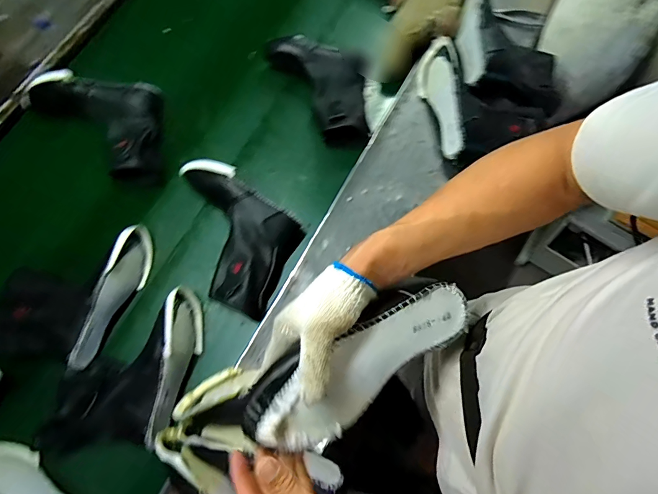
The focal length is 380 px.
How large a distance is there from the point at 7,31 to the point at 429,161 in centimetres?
105.7

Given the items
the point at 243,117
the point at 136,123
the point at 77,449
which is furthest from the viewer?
the point at 243,117

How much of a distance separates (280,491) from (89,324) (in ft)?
1.949

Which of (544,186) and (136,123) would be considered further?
(136,123)

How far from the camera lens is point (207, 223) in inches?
35.18

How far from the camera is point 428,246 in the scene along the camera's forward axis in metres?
0.378

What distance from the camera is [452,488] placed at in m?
0.437

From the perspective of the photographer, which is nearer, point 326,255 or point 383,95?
point 326,255

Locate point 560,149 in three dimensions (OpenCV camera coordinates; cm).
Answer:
(20.4, -8.6, 33.4)

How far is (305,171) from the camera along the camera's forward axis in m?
0.925

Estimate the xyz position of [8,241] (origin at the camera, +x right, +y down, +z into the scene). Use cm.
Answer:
(-67.0, -1.1, 79.2)

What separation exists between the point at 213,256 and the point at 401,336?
0.592 meters

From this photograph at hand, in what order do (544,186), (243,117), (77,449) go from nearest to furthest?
(544,186), (77,449), (243,117)

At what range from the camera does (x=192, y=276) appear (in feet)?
2.739

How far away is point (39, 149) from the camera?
2.786 ft

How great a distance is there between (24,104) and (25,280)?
397 mm

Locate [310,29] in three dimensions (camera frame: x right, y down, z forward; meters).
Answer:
(-0.052, -0.623, 1.087)

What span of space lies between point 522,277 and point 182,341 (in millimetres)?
1328

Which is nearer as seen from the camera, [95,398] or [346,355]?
[346,355]

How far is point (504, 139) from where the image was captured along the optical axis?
868mm

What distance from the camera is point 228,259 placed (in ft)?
2.550

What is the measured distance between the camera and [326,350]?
1.137 ft

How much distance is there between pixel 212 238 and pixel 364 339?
60.4cm
